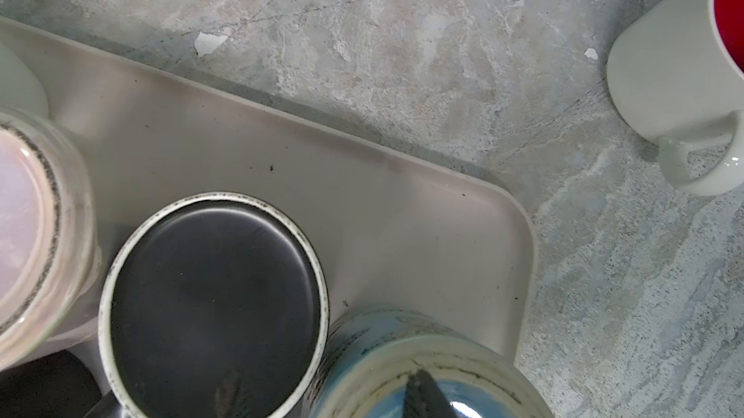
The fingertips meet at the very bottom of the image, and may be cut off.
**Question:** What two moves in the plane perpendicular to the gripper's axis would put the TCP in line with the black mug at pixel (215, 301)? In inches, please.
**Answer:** In the gripper's frame, pointing the fingers straight at the black mug at pixel (215, 301) calls for a shift of 1.5 inches left and 1.2 inches down.

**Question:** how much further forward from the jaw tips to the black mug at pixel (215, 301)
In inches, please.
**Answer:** Ignoring sideways offset, the black mug is ahead of the fingertips along the gripper's axis by 2.2 inches.

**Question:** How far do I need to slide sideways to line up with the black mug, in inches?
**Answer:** The horizontal offset in the image from the tool tip to the black mug is 1.5 inches left.

